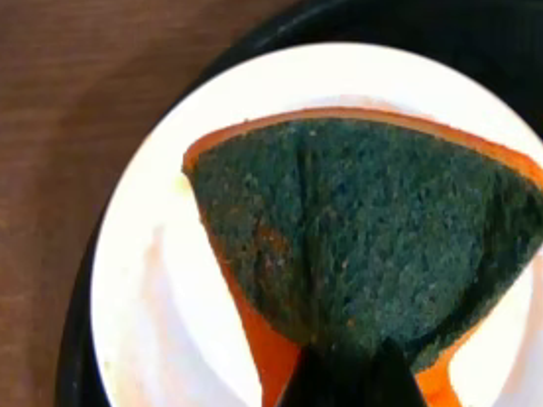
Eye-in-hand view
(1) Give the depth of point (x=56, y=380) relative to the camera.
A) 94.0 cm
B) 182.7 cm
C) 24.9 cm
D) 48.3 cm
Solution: C
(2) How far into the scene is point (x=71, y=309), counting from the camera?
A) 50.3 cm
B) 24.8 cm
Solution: B
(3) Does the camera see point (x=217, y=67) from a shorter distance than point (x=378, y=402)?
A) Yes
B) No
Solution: B
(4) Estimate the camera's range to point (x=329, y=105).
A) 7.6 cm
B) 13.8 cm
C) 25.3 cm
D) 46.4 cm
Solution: C
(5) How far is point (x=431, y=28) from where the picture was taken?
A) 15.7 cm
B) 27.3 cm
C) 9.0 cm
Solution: B
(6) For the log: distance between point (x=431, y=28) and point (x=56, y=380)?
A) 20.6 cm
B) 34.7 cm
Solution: A
